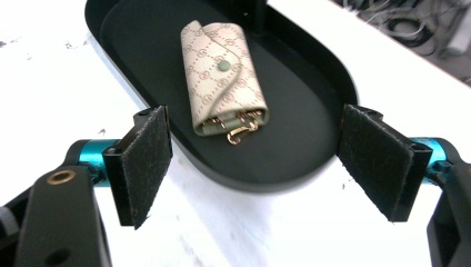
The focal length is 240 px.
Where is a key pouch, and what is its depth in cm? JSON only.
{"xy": [224, 78], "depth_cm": 19.1}
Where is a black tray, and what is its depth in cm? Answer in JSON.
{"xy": [310, 83], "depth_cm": 22.7}
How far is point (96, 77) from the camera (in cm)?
23.3
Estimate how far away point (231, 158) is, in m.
0.193
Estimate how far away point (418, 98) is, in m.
0.228
